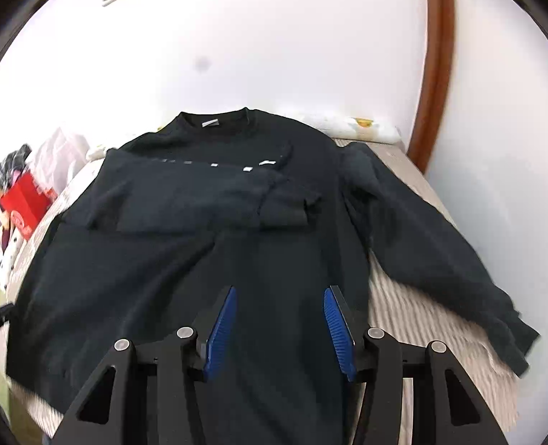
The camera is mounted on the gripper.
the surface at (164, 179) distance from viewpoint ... 34.6 cm.
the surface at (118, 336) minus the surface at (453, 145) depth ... -24.3 cm.
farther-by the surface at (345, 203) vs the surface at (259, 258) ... 6.0 cm.
